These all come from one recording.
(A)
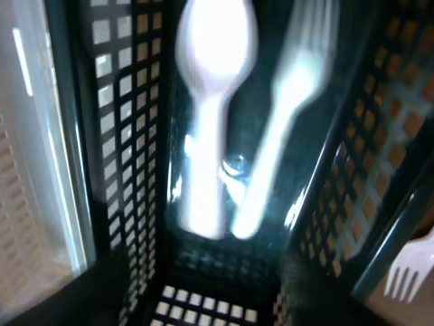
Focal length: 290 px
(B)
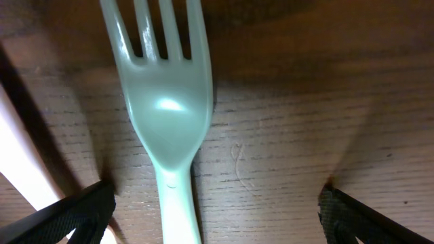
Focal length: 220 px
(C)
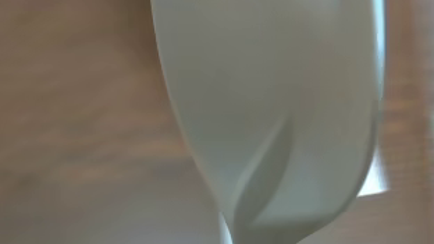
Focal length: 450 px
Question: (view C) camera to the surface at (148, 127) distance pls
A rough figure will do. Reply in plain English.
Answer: The surface at (148, 127) is at a depth of 27 cm.

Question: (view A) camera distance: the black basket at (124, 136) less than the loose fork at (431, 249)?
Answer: Yes.

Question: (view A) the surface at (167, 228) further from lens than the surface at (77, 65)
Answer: Yes.

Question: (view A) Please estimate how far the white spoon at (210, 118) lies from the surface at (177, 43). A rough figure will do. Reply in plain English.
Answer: The direct distance between the white spoon at (210, 118) and the surface at (177, 43) works out to 5 cm.

